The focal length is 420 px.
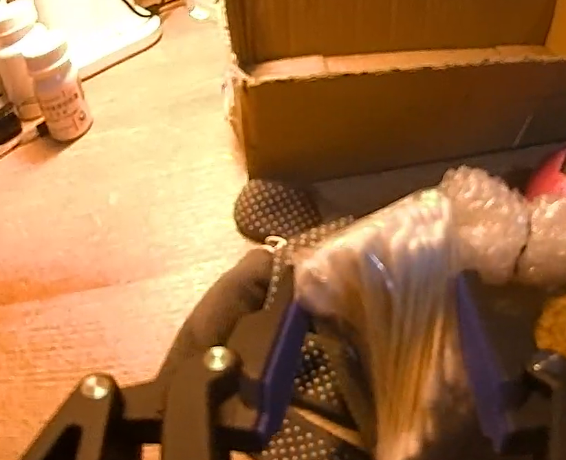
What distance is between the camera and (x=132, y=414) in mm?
78

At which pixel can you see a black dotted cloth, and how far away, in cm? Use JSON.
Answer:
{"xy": [307, 447], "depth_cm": 12.8}

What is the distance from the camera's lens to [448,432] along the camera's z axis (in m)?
0.101

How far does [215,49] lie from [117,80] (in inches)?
3.10

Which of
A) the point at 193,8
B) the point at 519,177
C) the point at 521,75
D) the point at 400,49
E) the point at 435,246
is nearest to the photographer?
the point at 435,246

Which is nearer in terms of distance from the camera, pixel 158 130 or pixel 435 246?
pixel 435 246

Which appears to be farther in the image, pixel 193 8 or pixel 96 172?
pixel 193 8

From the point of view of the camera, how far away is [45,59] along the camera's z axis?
19.5 cm

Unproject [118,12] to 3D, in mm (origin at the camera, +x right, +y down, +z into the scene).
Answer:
(-147, -171, 300)

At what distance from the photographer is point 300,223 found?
7.06 inches

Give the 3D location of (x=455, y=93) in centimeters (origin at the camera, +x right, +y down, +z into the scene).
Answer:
(7.2, -5.8, 16.2)

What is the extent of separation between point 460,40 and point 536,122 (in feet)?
0.382

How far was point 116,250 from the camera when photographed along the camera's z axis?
189 mm

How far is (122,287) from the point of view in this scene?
177 millimetres

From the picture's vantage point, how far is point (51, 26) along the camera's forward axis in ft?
0.899

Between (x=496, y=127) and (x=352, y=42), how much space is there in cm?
12.4

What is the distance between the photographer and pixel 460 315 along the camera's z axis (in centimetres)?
10.4

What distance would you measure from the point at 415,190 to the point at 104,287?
0.507 feet
